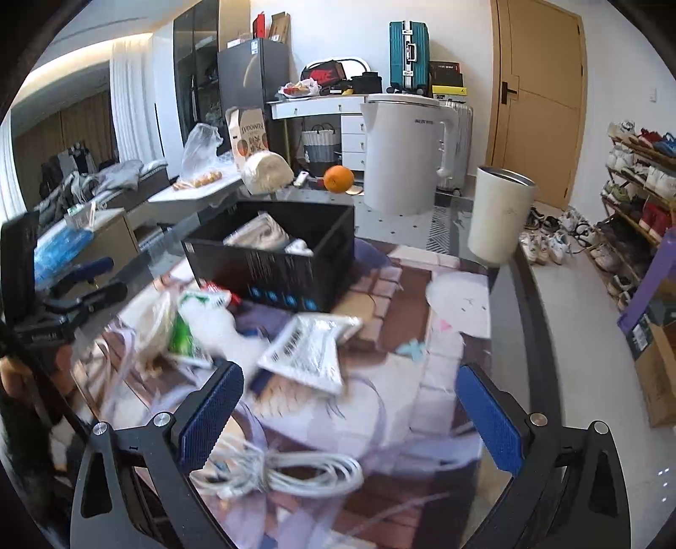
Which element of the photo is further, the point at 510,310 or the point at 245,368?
the point at 510,310

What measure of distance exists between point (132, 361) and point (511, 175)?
0.533 m

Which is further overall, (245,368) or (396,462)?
(245,368)

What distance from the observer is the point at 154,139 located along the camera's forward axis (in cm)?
224.3

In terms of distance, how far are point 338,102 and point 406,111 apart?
1736 mm

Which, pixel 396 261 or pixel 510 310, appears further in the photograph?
pixel 396 261

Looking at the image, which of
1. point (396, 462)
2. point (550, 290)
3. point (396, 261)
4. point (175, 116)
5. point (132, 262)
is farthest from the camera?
point (175, 116)

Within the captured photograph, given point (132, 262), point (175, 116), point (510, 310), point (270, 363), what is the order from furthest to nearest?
point (175, 116) > point (132, 262) > point (510, 310) > point (270, 363)

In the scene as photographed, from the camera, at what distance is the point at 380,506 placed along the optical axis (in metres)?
0.126

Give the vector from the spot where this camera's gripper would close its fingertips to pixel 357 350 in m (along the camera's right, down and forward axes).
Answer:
(0.005, 0.015, 0.099)

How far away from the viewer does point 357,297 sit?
283mm

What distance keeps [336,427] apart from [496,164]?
251.0 cm

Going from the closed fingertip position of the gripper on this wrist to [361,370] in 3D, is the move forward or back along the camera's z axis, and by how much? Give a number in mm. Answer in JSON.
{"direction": "forward", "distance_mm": 83}

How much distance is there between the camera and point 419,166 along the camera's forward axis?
40.6 centimetres

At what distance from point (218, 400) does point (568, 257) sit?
1.760m

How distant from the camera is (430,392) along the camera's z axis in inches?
7.60

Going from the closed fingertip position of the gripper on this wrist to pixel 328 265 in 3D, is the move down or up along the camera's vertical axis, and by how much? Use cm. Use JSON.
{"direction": "up", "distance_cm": 6.3}

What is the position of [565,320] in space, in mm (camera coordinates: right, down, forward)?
(916, 117, 817)

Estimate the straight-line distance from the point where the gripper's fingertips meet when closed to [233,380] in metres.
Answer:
0.060

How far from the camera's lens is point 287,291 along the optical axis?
0.245m

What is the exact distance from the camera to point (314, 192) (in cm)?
55.4

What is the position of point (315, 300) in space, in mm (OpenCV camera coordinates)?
(-33, 7, 243)

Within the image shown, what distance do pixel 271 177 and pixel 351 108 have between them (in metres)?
1.560

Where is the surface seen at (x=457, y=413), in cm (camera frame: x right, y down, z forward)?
(8.4, 9.5, 17.6)

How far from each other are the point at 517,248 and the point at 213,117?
2.990m

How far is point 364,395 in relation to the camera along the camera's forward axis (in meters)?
0.194

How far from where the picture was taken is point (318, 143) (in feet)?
6.361
